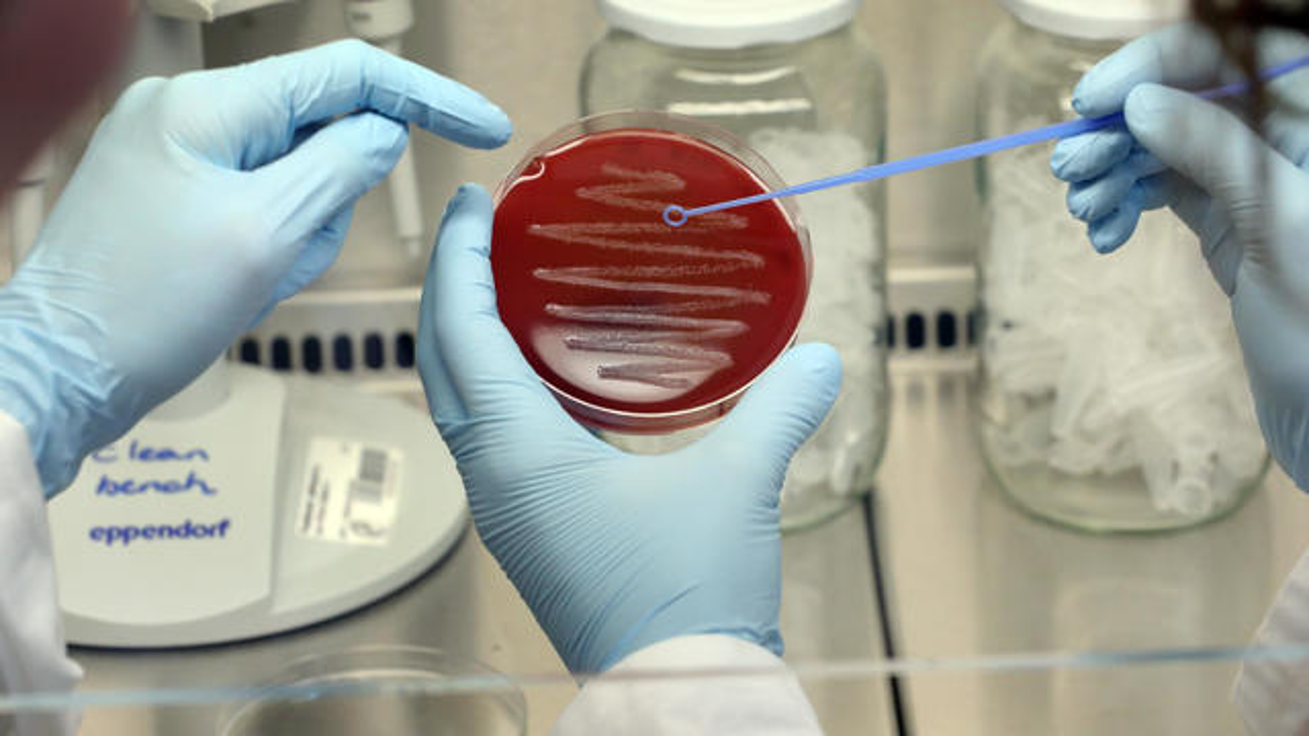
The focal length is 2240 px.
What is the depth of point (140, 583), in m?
0.723
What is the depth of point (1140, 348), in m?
0.743
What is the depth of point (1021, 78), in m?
0.757
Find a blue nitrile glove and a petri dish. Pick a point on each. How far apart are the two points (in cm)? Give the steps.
Blue nitrile glove: pixel (608, 497), depth: about 60.6 cm
Petri dish: pixel (647, 270), depth: about 64.1 cm
Gap across the image: about 6.4 cm
Depth gap = 64.1 - 60.6 = 3.5 cm
Distance = sqrt(gap across the image^2 + depth gap^2) = sqrt(6.4^2 + 3.5^2) = 7.3 cm
